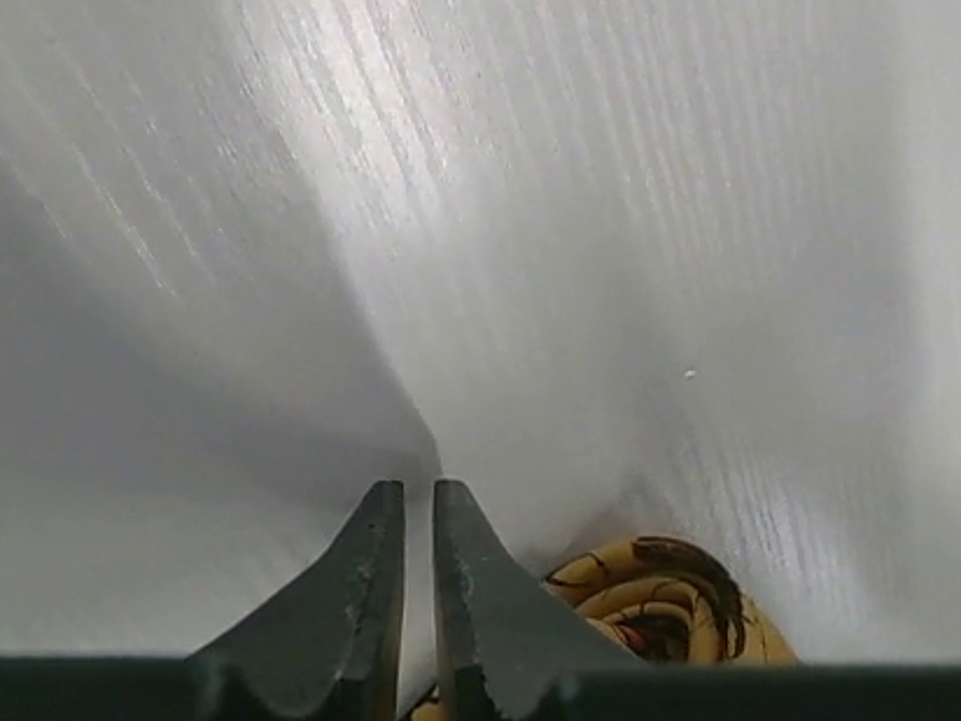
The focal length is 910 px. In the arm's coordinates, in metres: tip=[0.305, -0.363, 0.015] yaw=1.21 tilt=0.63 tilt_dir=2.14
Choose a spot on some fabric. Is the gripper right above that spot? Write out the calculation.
Fabric: at (658, 593)
Going straight down, the gripper lands at: (413, 483)
Offset right in the picture ~ 0.041 m
Offset up in the picture ~ -0.025 m
Picture right, in the arm's axes = (cos(yaw), sin(yaw)) = (cos(1.21), sin(1.21)) = (0.353, 0.936)
Picture up, in the arm's axes = (-sin(yaw), cos(yaw)) = (-0.936, 0.353)
Move = offset right * picture right + offset up * picture up = 0.041 * (0.353, 0.936) + (-0.025) * (-0.936, 0.353) = (0.038, 0.030) m
Goal = tip + move = (0.305, -0.363) + (0.038, 0.030) = (0.343, -0.333) m
Length of the move = sqrt(0.038**2 + 0.030**2) = 0.048 m
Lined up (within 0.02 m)? 0.048 >= 0.02, so no
